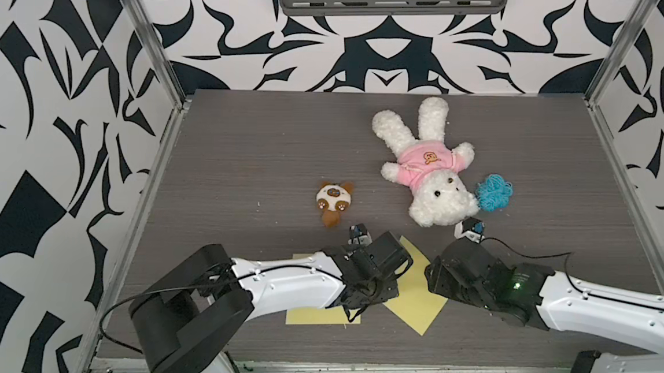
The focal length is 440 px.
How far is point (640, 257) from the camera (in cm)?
94.5
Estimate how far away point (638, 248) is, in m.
0.957
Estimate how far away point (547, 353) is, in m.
0.825
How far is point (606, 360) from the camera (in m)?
0.646
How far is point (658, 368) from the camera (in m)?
0.555
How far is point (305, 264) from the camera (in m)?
0.583
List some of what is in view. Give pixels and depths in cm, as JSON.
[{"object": "teal yarn bundle", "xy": [493, 193], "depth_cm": 99.8}, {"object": "white plush bunny pink shirt", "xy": [434, 172], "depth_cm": 95.2}, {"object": "small brown white plush toy", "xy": [332, 198], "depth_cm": 98.3}]
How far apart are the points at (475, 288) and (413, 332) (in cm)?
25.3
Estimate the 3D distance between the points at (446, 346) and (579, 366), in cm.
23.2
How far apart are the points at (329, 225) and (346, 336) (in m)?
0.235
